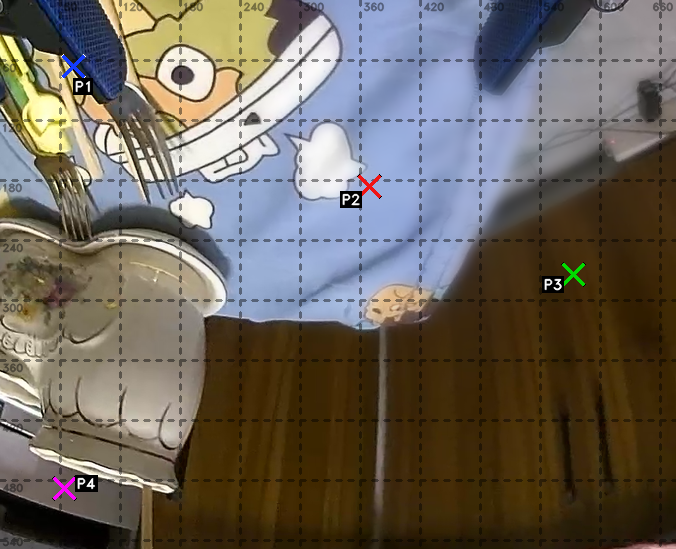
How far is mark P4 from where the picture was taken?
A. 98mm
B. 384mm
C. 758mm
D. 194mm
B. 384mm
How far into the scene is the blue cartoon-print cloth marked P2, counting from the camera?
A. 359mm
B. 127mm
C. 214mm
C. 214mm
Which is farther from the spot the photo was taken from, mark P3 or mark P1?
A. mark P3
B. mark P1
A. mark P3
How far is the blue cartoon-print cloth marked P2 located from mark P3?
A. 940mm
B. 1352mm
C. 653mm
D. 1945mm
C. 653mm
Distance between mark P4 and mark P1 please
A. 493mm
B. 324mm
A. 493mm
